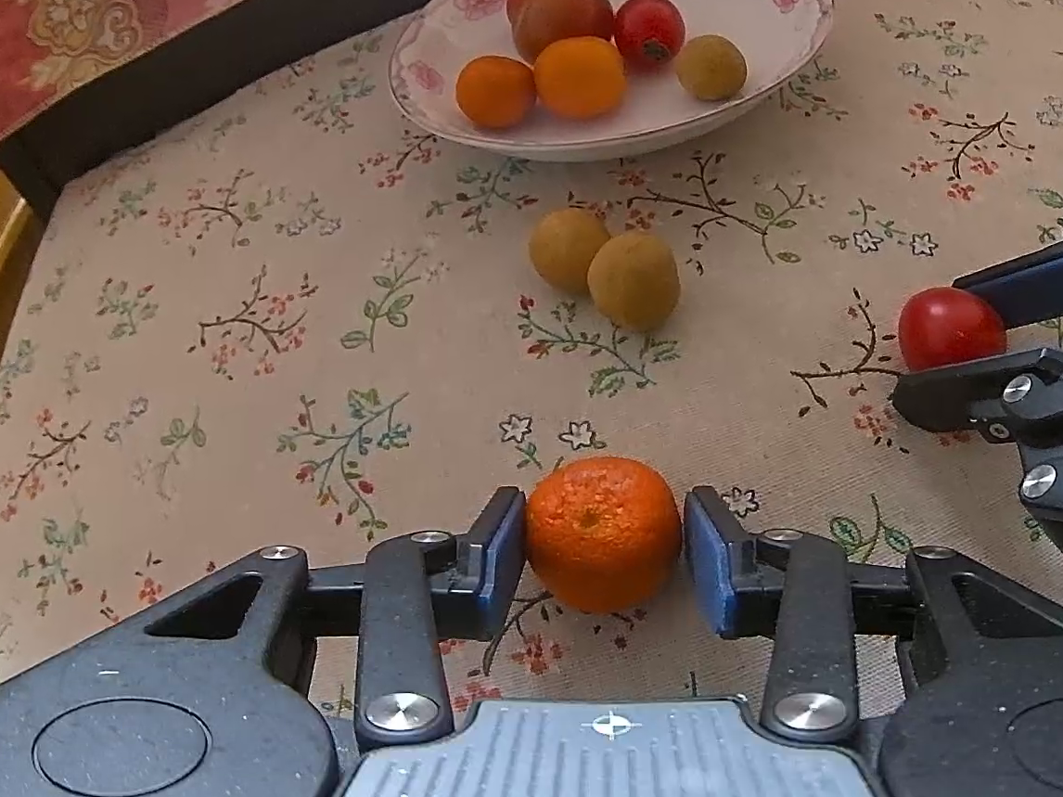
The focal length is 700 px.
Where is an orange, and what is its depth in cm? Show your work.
Pixel: (602, 533)
Edges: (595, 458), (613, 613)
Size in pixels = √((613 − 595)² + (613 − 458)²) = 156 px
Physical size ≈ 3.3 cm
Depth = focal length × physical size ÷ size in pixels = 700 × 3.3 ÷ 156 = 14.8 cm
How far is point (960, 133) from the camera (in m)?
0.231
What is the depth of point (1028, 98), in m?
0.236
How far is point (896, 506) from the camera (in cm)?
16.2
